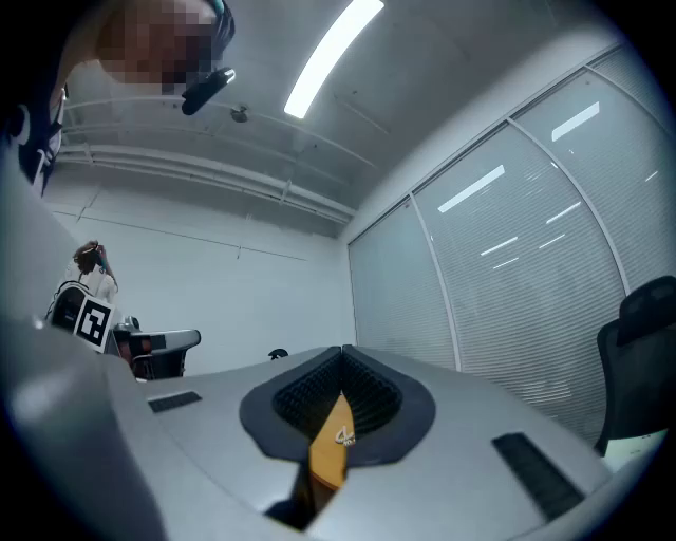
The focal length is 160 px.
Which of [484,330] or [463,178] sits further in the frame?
[463,178]

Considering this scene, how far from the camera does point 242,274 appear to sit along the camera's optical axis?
1.611 meters

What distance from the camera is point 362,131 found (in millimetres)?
1817

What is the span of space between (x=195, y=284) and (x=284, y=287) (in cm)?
97.0

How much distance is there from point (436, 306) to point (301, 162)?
233.1 cm

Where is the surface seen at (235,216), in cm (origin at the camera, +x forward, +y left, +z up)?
(180.7, 136.1, 68.1)

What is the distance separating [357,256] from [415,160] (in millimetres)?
1284

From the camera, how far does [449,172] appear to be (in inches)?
41.60

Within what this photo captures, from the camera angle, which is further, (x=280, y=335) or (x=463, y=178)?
(x=280, y=335)

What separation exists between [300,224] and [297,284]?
3.092 feet

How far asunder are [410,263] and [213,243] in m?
2.091

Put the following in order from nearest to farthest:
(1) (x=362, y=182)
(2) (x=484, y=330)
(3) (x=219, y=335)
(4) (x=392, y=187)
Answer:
(2) (x=484, y=330) → (3) (x=219, y=335) → (4) (x=392, y=187) → (1) (x=362, y=182)

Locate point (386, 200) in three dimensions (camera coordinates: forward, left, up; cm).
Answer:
(169.4, -52.5, 77.4)

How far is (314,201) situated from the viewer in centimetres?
196.7

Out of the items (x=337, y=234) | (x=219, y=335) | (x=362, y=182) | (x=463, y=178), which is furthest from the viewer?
(x=337, y=234)

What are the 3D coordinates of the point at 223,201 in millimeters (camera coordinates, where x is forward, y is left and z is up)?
(1784, 1569, 907)

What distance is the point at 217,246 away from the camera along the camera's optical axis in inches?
61.47

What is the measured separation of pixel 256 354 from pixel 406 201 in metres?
2.137

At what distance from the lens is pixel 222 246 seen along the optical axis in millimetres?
1594

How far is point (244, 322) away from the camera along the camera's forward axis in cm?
143.9

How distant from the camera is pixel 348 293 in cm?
202.8

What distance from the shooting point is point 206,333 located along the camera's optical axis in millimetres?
1210

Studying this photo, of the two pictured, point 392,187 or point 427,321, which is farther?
point 392,187
